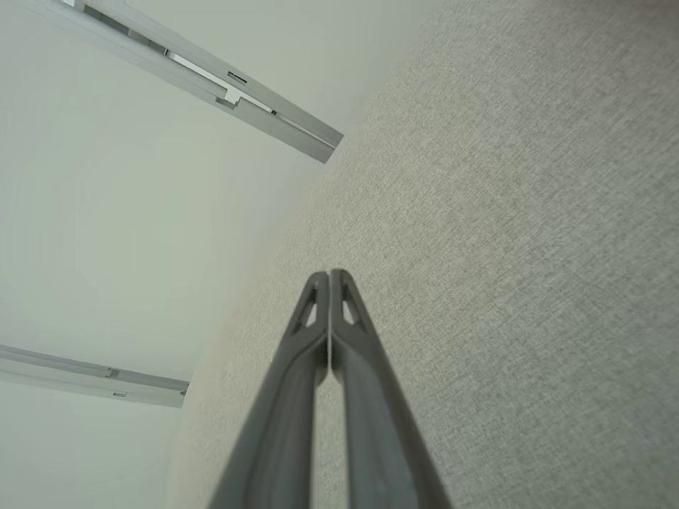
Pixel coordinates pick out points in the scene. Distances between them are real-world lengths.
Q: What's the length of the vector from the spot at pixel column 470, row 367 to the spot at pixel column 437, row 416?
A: 3.0 centimetres
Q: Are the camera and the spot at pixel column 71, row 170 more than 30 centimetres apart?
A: yes
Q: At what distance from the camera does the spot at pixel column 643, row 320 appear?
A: 12.4 centimetres
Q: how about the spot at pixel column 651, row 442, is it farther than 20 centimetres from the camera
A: no
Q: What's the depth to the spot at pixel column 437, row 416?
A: 17.5 centimetres
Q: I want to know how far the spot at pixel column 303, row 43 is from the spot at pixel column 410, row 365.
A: 60.6 centimetres
